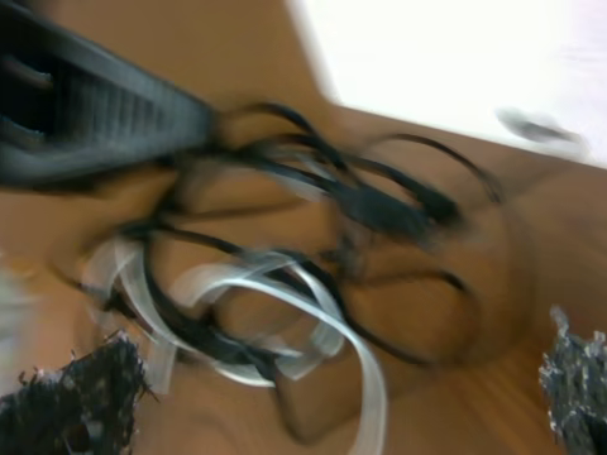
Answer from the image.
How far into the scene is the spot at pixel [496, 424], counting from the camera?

32.7 centimeters

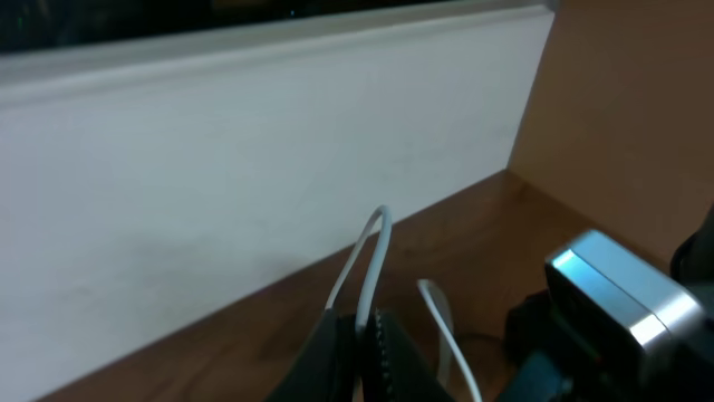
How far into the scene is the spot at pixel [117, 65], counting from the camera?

32.5 centimeters

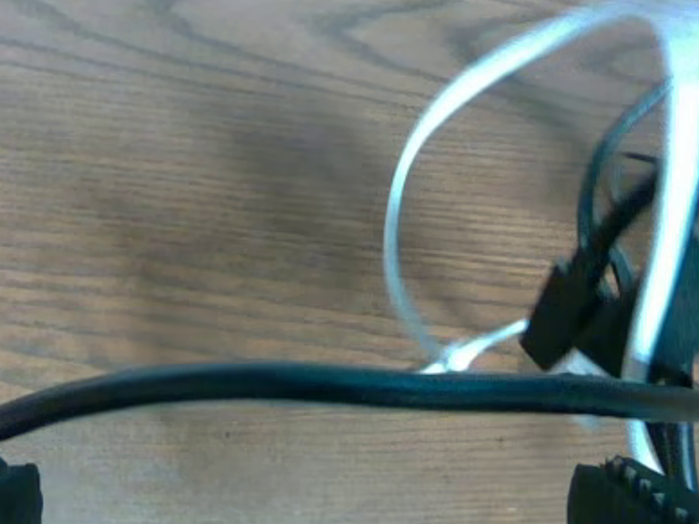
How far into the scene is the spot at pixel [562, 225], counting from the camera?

38.3 centimeters

